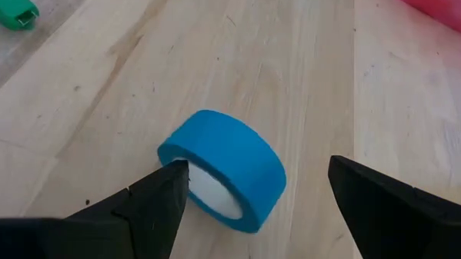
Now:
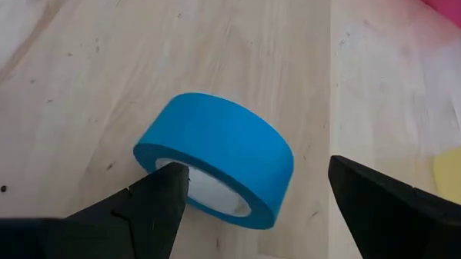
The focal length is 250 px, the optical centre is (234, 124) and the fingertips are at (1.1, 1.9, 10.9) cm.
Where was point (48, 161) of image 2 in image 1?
[116, 180]
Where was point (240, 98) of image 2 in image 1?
[269, 129]
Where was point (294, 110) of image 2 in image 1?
[319, 139]
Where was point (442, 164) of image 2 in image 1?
out of view
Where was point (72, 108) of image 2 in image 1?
[135, 138]
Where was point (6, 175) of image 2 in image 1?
[87, 190]
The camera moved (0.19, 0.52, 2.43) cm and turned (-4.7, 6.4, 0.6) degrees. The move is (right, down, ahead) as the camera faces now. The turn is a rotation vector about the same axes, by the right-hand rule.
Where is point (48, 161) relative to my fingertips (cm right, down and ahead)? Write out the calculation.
In image 1: (116, 180)
Lens distortion: small
Corrected for the turn = (116, 180) rotated by (4.7, -6.4, -0.6) degrees = (83, 163)
Parallax in x = 83 - 48 = 35 px
Pixels from centre = 83 - 234 = -151 px
Depth = (focal length * move right - pixels from centre * move ahead) / parallax = (250 * 0.19 - (-151) * 2.43) / 35 = (47.5 - (-366.93)) / 35 = 414.43 / 35 = 11.8 cm
Right of the camera = (x - centre x) * depth / focal length = (48 - 234) * 11.8 / 250 = -8.8 cm
Down from the camera = (y - centre y) * depth / focal length = (161 - 124) * 11.8 / 250 = 1.7 cm
From the fingertips = (right, down, depth) - fingertips = (-8.8, 1.7, 11.8) - (1.1, 1.9, 10.9) = (-9.9, -0.2, 0.9) cm
Would the fingertips close on that exact spot? no
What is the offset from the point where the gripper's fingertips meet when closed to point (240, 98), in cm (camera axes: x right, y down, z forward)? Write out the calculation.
In image 1: (269, 129)
Lens distortion: small
Corrected for the turn = (269, 129) rotated by (4.7, -6.4, -0.6) degrees = (241, 108)
Parallax in y = 108 - 98 = 10 px
Pixels from centre = 108 - 124 = -16 px
Depth = (focal length * move down - pixels from centre * move ahead) / parallax = (250 * 0.52 - (-16) * 2.43) / 10 = (130 - (-38.88)) / 10 = 168.88 / 10 = 16.9 cm
Right of the camera = (x - centre x) * depth / focal length = (240 - 234) * 16.9 / 250 = 0.4 cm
Down from the camera = (y - centre y) * depth / focal length = (98 - 124) * 16.9 / 250 = -1.8 cm
From the fingertips = (right, down, depth) - fingertips = (0.4, -1.8, 16.9) - (1.1, 1.9, 10.9) = (-0.7, -3.7, 6.0) cm
Would the fingertips close on that exact spot? no
